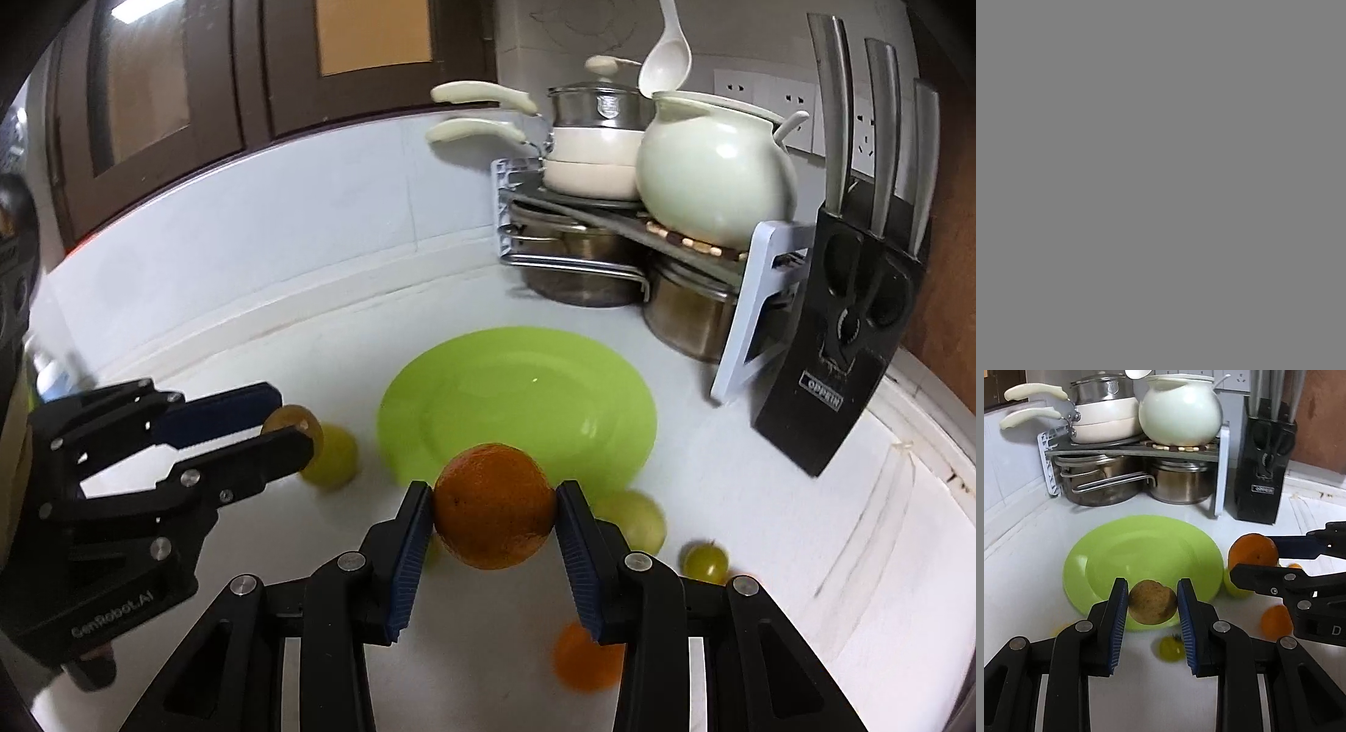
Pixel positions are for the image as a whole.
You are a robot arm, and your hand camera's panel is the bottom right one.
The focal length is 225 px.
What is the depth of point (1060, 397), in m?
0.36
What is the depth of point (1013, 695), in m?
0.04
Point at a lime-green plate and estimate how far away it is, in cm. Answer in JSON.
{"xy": [1155, 542], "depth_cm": 35.3}
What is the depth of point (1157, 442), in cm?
38.0
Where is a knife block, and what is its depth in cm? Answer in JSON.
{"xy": [1262, 470], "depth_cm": 35.0}
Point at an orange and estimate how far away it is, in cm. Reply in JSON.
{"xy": [1252, 551], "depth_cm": 14.5}
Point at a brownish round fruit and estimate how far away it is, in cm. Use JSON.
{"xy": [1152, 601], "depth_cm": 11.6}
